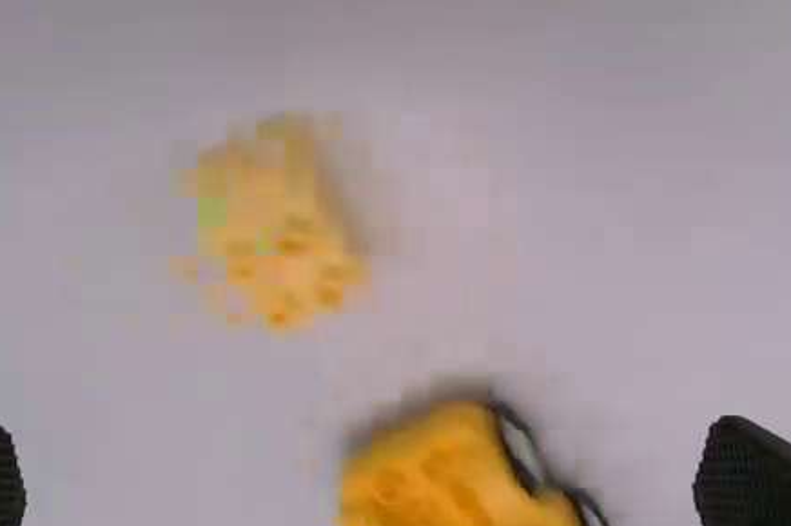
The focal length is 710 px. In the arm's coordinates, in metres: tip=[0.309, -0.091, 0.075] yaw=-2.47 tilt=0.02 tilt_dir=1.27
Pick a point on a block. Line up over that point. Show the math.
Block: at (280, 225)
Where the gripper would land: (366, 154)
Offset right in the image ≈ -0.022 m
Offset up in the image ≈ -0.013 m
Image right, in the arm's axes = (cos(yaw), sin(yaw)) = (cos(-2.47), sin(-2.47)) = (-0.783, -0.622)
Image up, in the arm's axes = (-sin(yaw), cos(yaw)) = (0.622, -0.783)
Move = offset right × image right + offset up × image up = -0.022 × (-0.783, -0.622) + (-0.013) × (0.622, -0.783) = (0.009, 0.024) m
Goal = tip + move = (0.309, -0.091) + (0.009, 0.024) = (0.318, -0.067) m
Length of the move = √(0.009² + 0.024²) = 0.026 m
Lined up already (within 0.02 m)? 0.026 ≥ 0.02, so no
